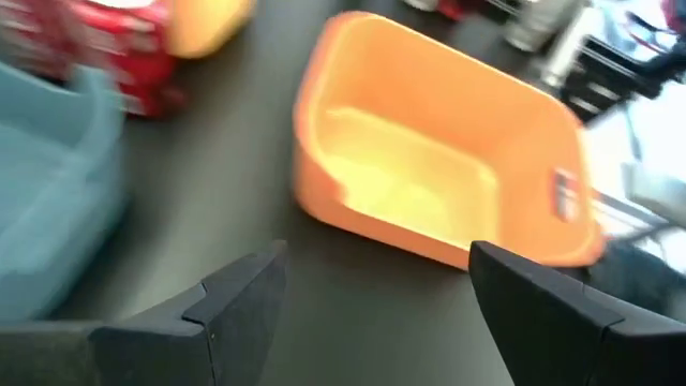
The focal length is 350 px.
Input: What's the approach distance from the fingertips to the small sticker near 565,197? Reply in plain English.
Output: About 22.6 cm, forward only.
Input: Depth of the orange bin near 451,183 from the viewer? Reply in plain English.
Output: That's 42.6 cm.
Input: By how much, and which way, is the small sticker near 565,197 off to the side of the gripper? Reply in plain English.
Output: 20.7 cm right, more or less.
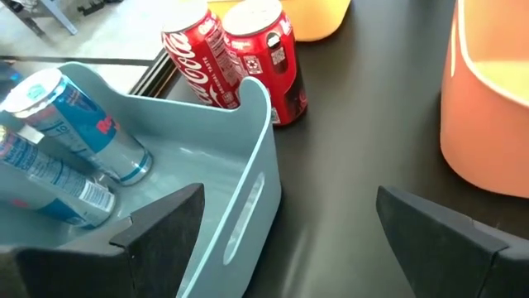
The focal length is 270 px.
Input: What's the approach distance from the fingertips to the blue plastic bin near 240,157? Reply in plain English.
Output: About 17.5 cm, forward only.
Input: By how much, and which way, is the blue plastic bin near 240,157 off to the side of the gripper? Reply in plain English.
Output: 3.9 cm left, more or less.
